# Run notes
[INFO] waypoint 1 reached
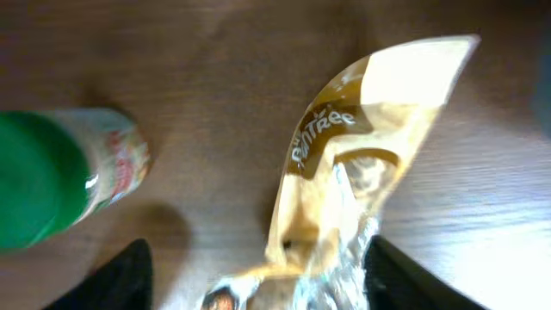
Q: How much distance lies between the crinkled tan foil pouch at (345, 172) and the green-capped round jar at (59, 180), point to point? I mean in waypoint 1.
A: 13.8cm.
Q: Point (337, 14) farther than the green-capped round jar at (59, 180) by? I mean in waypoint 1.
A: 4.9cm.
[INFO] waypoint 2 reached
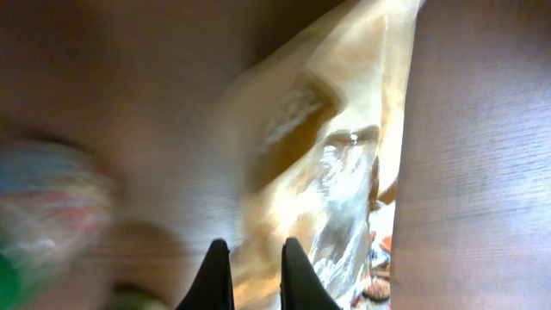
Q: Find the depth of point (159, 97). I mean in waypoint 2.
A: 13.8cm.
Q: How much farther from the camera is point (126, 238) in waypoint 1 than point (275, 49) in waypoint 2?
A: 10.7cm.
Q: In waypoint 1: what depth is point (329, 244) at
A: 15.8cm.
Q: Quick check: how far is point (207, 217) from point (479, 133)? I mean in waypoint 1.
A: 19.9cm.
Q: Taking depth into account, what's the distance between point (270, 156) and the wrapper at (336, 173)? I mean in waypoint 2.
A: 3.4cm.
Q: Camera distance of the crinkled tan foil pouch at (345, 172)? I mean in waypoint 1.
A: 14.6cm.
